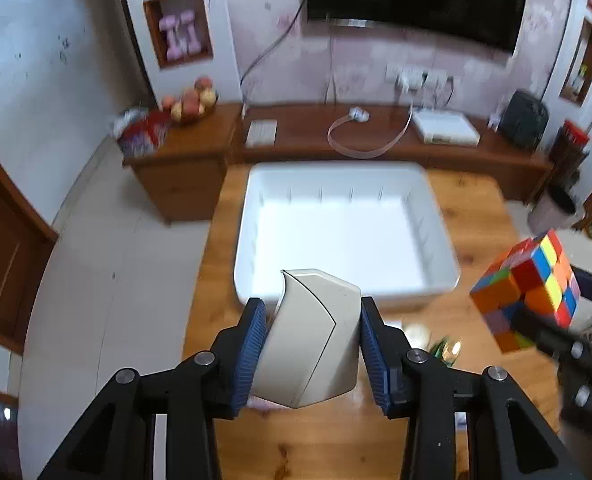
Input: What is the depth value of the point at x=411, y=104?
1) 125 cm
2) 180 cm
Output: 1)
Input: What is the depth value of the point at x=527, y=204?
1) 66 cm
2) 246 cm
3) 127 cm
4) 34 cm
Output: 3)
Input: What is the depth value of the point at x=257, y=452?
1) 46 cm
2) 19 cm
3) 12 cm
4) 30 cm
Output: 4)
